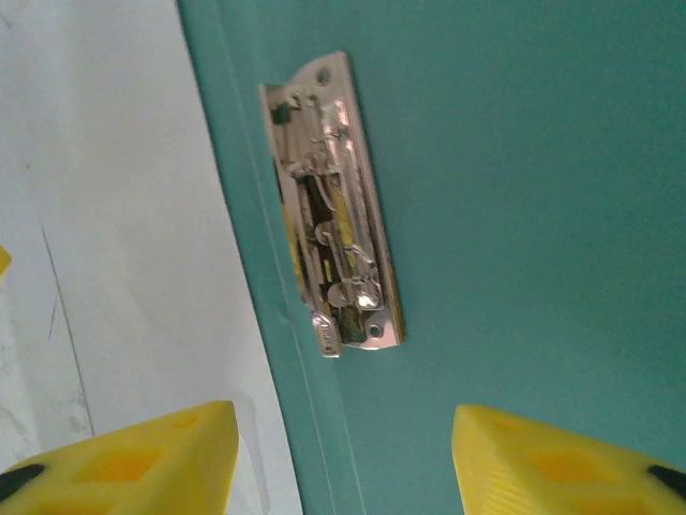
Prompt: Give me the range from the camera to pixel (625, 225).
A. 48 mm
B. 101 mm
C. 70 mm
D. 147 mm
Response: B. 101 mm

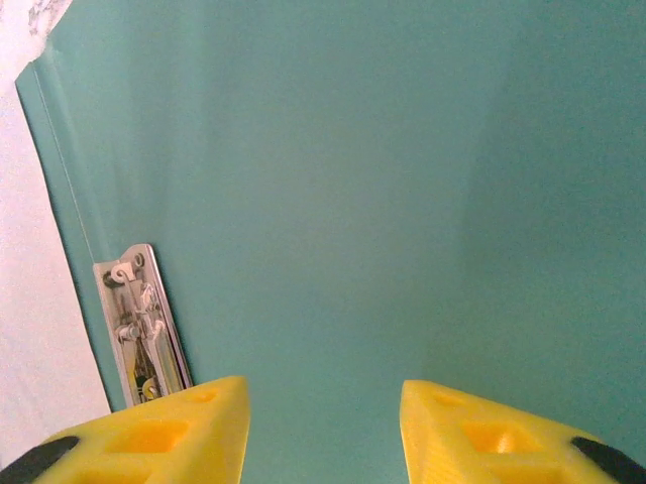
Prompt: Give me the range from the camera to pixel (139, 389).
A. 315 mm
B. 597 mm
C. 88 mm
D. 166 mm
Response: D. 166 mm

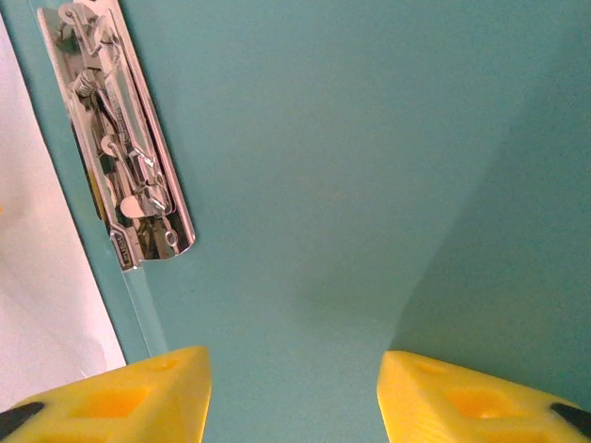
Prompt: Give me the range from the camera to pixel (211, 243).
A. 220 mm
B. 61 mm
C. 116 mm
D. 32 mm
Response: C. 116 mm

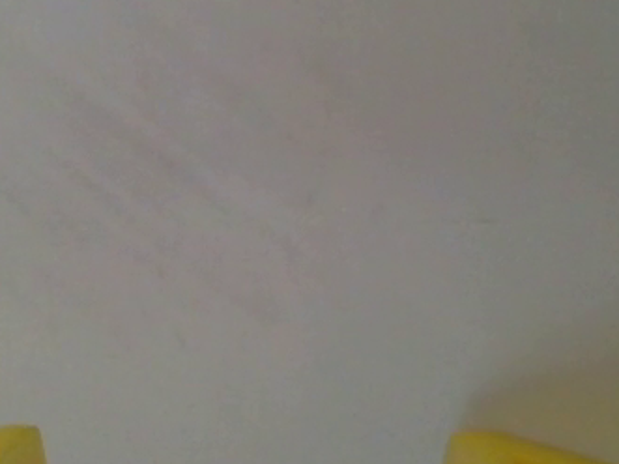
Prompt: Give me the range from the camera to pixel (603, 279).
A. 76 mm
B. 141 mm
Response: A. 76 mm

